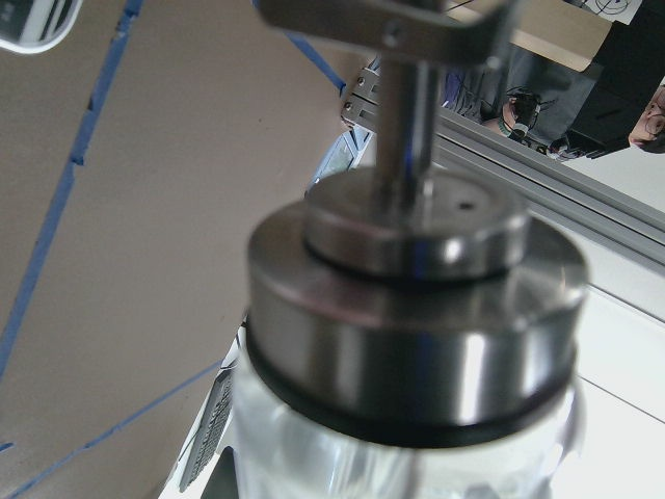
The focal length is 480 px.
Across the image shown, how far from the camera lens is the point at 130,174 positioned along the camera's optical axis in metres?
0.30

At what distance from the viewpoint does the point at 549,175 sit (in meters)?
0.54

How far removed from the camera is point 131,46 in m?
0.24

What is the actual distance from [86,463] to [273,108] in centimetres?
37.1

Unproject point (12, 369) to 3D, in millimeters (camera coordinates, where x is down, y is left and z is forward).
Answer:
(73, 193, 287)

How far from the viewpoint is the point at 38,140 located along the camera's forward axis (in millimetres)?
224

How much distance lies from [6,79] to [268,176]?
1.018ft

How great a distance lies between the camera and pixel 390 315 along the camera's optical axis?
7.09 inches

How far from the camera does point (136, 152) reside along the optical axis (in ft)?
0.95

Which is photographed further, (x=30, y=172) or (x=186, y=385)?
(x=186, y=385)

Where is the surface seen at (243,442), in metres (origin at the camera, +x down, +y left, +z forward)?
(0.104, 0.048, 0.258)

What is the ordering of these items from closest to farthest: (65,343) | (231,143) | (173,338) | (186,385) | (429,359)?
(429,359), (65,343), (231,143), (173,338), (186,385)

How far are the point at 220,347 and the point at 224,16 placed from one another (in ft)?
1.49

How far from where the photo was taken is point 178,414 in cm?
62.7

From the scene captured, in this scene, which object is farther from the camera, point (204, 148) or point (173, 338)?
point (173, 338)

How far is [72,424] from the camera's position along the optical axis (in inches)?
15.22

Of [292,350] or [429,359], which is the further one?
[292,350]

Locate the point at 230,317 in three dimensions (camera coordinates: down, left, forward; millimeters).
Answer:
(90, 134, 622)

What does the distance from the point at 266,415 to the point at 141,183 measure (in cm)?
17.1

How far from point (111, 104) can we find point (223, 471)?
76.1 centimetres

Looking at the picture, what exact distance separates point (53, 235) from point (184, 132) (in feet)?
0.36

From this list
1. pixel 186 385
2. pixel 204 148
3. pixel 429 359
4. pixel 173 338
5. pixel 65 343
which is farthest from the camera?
pixel 186 385

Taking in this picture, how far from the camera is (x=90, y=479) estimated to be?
0.47 m
